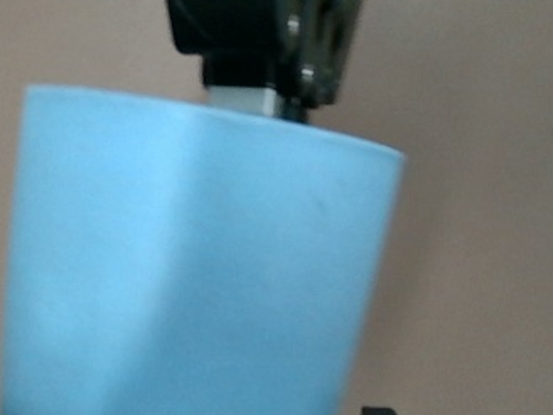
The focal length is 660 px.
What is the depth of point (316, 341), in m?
0.183
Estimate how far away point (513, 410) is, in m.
0.489
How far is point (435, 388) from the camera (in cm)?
49.2
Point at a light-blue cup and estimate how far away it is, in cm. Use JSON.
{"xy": [196, 243], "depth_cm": 16.1}
